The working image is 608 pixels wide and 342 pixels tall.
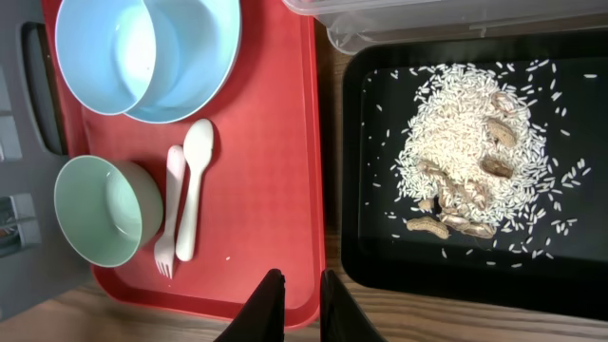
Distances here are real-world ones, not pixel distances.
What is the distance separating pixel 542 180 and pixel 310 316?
23.0 centimetres

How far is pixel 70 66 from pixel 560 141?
1.392 ft

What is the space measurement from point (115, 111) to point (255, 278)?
0.706 ft

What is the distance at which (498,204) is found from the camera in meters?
0.241

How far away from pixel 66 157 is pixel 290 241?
0.290 m

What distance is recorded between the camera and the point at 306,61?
10.38 inches

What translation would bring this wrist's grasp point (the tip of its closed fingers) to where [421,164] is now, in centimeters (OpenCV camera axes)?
(9.8, -3.9, 15.5)

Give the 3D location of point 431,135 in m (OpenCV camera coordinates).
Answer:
(0.105, -0.028, 0.246)

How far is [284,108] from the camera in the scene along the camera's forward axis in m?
0.283

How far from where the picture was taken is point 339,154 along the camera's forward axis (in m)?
0.275

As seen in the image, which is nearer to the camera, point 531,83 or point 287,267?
point 531,83

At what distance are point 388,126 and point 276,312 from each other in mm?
214

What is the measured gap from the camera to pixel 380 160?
0.265 meters

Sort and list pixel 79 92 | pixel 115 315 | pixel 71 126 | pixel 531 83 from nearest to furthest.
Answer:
1. pixel 531 83
2. pixel 79 92
3. pixel 71 126
4. pixel 115 315

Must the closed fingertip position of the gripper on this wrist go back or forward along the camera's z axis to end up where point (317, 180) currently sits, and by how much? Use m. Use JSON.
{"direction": "forward", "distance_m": 0.178}

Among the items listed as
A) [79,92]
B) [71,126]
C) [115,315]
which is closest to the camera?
[79,92]

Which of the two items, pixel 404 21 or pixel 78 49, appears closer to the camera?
pixel 404 21

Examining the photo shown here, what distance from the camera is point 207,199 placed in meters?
0.325

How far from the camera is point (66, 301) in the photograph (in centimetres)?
43.1

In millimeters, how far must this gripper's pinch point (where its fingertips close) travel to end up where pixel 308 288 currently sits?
228

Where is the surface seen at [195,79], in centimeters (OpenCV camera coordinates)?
(-10.3, -8.9, 30.0)

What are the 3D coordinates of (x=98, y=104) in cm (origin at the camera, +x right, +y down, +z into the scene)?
(-19.6, -6.4, 29.6)

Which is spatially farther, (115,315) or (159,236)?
(115,315)

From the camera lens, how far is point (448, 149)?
0.793 ft

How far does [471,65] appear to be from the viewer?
9.15 inches

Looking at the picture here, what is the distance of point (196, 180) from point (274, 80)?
0.131 metres

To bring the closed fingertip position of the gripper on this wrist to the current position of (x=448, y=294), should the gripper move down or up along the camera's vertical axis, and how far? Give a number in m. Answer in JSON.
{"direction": "down", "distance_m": 0.061}
